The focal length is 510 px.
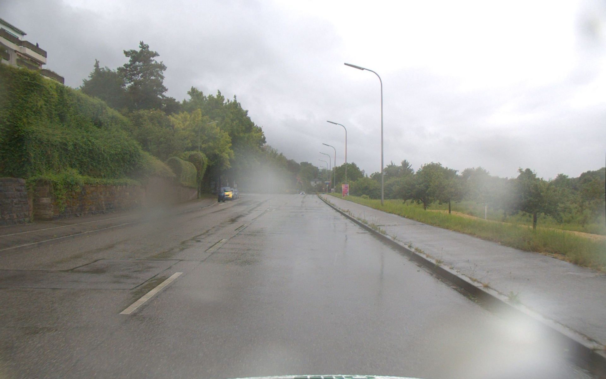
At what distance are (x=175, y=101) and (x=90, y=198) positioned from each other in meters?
49.3

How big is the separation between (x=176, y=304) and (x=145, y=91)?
6924 cm

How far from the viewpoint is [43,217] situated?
1895 cm

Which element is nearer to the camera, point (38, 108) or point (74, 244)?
point (74, 244)

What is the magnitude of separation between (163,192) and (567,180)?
29.1 m

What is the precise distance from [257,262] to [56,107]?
16.7 m

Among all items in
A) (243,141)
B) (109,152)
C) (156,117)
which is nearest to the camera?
(109,152)

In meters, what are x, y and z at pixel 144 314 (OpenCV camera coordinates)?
(-1.96, 1.46, 6.13)

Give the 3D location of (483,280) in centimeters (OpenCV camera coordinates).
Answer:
(270, 138, 784)

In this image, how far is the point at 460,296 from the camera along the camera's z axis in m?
7.31

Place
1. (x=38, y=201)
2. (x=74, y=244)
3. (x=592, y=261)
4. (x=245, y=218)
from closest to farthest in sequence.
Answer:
(x=592, y=261) < (x=74, y=244) < (x=38, y=201) < (x=245, y=218)

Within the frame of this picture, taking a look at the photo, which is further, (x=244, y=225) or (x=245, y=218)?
(x=245, y=218)

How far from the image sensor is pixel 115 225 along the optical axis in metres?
17.9

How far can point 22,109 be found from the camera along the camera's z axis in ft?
65.0

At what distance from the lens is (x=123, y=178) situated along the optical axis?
29060 millimetres

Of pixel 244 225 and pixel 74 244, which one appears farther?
pixel 244 225

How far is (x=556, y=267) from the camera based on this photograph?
345 inches

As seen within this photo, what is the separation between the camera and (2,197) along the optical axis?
16.3 meters

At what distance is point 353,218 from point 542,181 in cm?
2257

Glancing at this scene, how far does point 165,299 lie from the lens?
22.3 ft

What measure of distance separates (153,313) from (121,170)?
24.9m

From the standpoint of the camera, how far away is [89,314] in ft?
19.5

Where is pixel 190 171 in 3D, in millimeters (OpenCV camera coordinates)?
(-11094, -1325, 48103)
